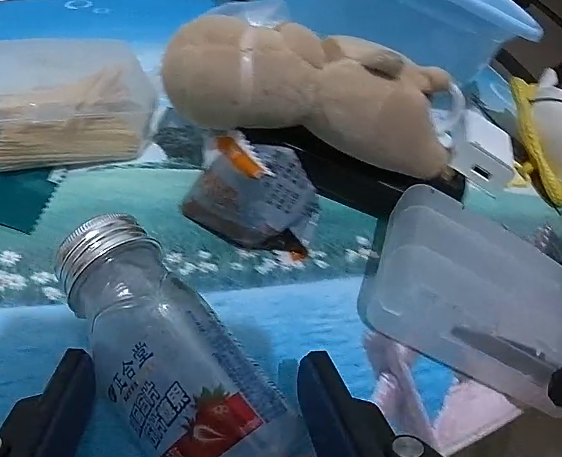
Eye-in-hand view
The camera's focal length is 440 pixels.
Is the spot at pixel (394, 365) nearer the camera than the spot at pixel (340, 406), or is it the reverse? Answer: the spot at pixel (340, 406)
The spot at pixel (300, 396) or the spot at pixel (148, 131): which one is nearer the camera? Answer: the spot at pixel (300, 396)
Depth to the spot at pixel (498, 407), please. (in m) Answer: around 0.157 m
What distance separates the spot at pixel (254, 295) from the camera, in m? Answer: around 0.155 m
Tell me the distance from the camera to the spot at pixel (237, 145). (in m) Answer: around 0.143 m
